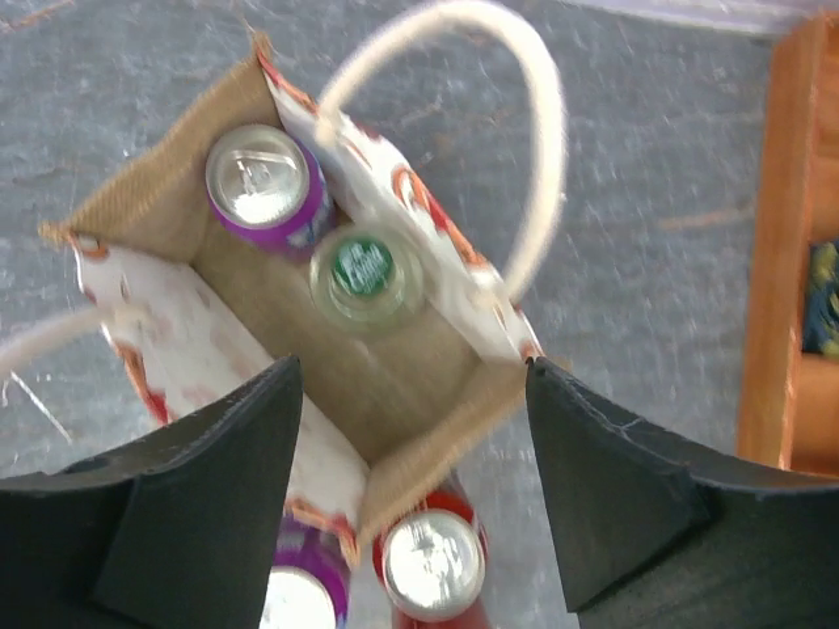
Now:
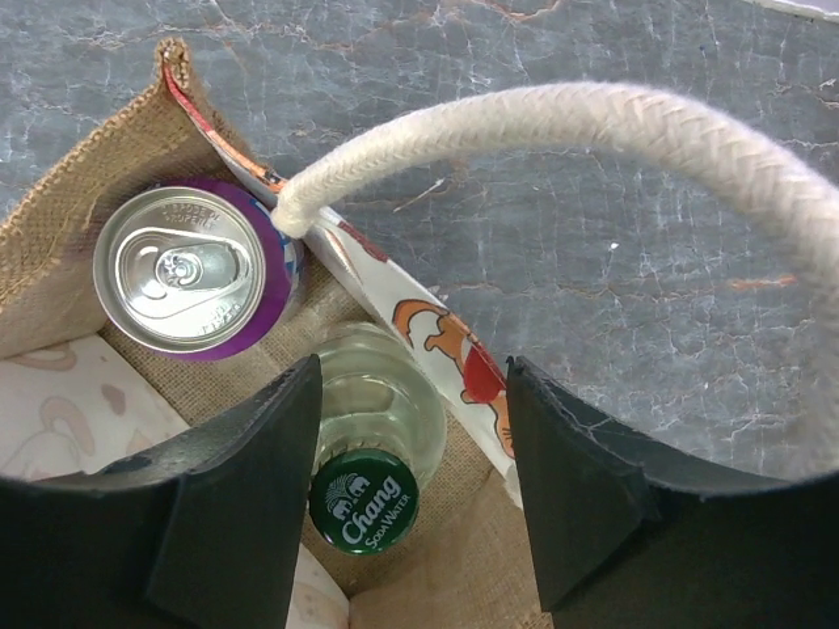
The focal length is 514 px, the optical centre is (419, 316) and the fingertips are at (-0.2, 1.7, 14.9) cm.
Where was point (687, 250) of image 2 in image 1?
[622, 199]
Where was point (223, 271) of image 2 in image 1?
[283, 178]
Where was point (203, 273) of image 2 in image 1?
[271, 179]
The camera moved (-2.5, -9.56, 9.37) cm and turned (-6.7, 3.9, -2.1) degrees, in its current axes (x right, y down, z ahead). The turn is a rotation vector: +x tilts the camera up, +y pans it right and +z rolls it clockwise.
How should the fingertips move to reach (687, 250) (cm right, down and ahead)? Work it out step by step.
In image 1: (622, 199)
Lens distortion: small
Without the rotation = (622, 199) rotated by (6.7, -3.9, 2.1) degrees = (594, 145)
Parallax in y = 145 - 250 = -105 px
Pixels from centre = 145 - 316 = -171 px
Depth = (focal length * move down - pixels from centre * move ahead) / parallax = (514 * (-9.56) - (-171) * 9.37) / (-105) = (-4913.84 - (-1602.27)) / (-105) = -3311.57 / (-105) = 31.5 cm
Right of the camera ~ 16.6 cm
Down from the camera ~ -4.0 cm
Offset = (right, down, depth) - fingertips = (16.6, -4.0, 31.5) - (-0.2, 1.7, 14.9) = (16.8, -5.7, 16.6) cm
Between the fingers? no
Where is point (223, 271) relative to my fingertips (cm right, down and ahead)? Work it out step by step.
In image 1: (283, 178)
Lens distortion: small
Without the rotation = (283, 178) rotated by (6.7, -3.9, 2.1) degrees = (245, 101)
Parallax in y = 101 - 271 = -170 px
Pixels from centre = 101 - 316 = -215 px
Depth = (focal length * move down - pixels from centre * move ahead) / parallax = (514 * (-9.56) - (-215) * 9.37) / (-170) = (-4913.84 - (-2014.55)) / (-170) = -2899.29 / (-170) = 17.1 cm
Right of the camera = (x - centre x) * depth / focal length = (223 - 419) * 17.1 / 514 = -6.5 cm
Down from the camera = (y - centre y) * depth / focal length = (271 - 316) * 17.1 / 514 = -1.5 cm
Offset = (right, down, depth) - fingertips = (-6.5, -1.5, 17.1) - (-0.2, 1.7, 14.9) = (-6.3, -3.2, 2.2) cm
Between the fingers? no
